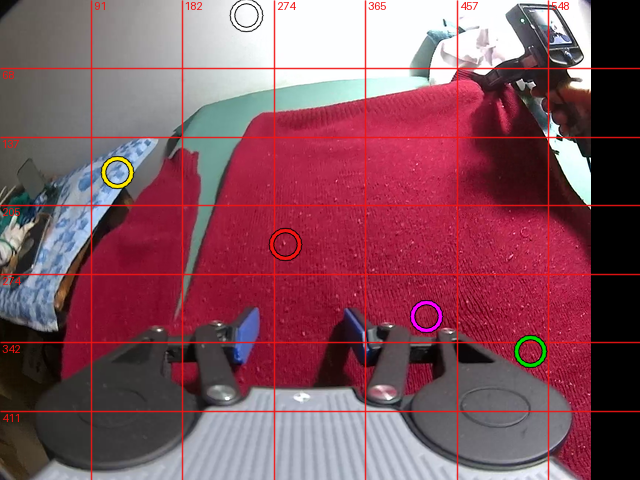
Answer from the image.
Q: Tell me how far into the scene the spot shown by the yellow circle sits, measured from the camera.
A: 42.4 cm
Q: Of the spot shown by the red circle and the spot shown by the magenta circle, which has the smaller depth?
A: The spot shown by the magenta circle
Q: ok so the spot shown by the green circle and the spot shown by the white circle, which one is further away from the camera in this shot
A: The spot shown by the white circle
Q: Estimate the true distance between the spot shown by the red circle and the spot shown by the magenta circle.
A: 11.8 cm
